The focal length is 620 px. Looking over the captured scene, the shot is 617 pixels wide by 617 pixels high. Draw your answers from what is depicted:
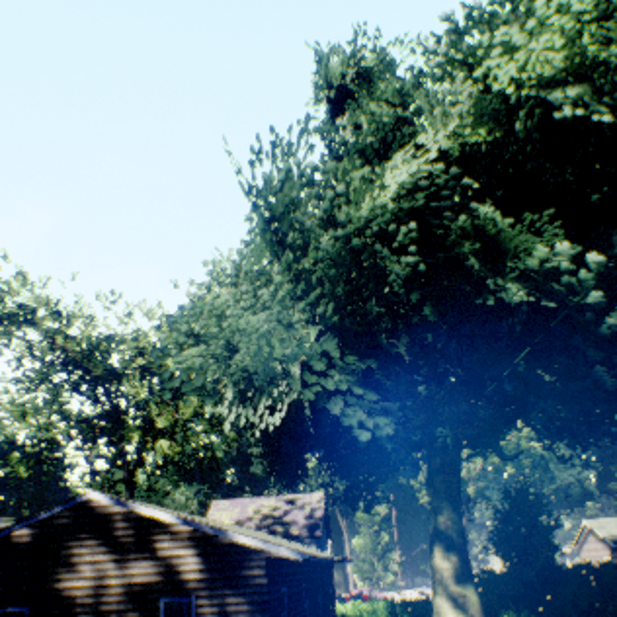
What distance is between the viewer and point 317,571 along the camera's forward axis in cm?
2802

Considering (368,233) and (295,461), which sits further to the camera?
(295,461)

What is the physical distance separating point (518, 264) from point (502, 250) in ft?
4.05

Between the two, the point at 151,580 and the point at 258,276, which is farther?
the point at 258,276

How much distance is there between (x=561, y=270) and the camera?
17.3 metres

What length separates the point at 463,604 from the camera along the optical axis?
23569 millimetres

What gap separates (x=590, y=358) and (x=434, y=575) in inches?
487

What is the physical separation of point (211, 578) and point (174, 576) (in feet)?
3.63

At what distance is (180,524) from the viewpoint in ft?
57.1

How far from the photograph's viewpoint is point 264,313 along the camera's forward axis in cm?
2467

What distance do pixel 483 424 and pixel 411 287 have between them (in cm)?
519

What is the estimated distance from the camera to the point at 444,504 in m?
25.4

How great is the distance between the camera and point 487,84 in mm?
21587

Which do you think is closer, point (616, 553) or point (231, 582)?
point (231, 582)

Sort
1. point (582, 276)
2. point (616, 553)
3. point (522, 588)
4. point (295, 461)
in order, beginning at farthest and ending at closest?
point (616, 553) → point (522, 588) → point (295, 461) → point (582, 276)

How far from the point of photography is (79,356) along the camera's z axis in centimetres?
3975

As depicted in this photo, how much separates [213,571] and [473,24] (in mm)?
18376

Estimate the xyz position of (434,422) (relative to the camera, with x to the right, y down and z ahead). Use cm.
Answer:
(435, 401, 2111)

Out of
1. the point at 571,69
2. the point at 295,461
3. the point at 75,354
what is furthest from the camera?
the point at 75,354

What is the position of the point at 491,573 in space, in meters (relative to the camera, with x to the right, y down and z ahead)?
(11.75, 17.08, 38.20)

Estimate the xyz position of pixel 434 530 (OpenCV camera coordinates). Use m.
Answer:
(5.32, 9.40, 25.30)

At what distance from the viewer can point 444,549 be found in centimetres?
2471

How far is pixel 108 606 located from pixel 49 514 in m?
3.20
